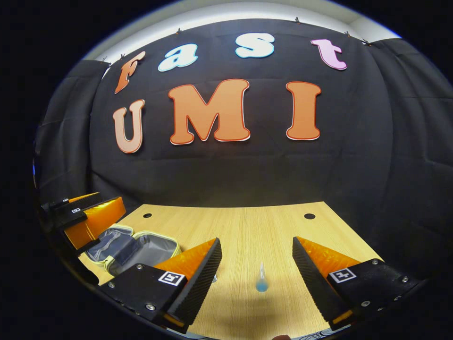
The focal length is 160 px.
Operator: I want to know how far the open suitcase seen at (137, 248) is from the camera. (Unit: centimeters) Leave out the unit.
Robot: 42.7
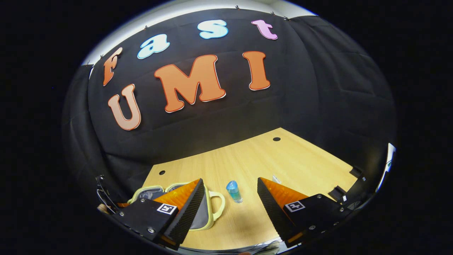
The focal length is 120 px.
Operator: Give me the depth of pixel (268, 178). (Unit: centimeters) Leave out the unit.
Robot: 44.3
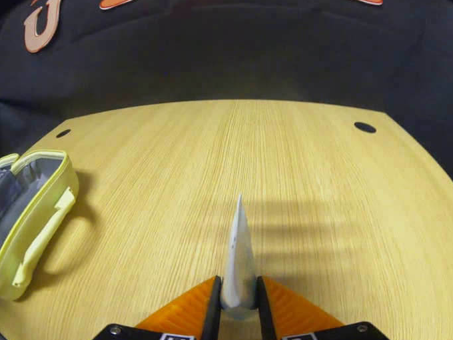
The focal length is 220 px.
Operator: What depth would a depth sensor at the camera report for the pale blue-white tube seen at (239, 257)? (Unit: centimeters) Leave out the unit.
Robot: 12.3
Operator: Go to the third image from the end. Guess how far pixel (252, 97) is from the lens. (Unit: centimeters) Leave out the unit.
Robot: 57.3
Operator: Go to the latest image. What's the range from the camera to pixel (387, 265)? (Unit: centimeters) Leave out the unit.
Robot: 15.5
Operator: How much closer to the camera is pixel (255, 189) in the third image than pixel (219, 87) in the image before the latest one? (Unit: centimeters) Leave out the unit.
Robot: 33.6
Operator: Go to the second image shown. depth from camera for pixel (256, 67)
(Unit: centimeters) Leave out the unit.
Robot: 59.8
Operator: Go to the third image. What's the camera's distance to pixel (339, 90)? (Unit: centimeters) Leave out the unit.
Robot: 47.3
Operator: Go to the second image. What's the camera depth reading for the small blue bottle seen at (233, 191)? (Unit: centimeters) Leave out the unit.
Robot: 32.3
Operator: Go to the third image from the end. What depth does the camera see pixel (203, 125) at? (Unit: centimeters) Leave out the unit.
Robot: 64.0
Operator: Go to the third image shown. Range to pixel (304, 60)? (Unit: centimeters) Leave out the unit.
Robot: 43.2
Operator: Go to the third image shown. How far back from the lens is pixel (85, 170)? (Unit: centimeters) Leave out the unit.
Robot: 35.9
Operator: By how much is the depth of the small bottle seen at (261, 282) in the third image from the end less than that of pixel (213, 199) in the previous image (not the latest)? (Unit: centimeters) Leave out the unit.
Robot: 13.1
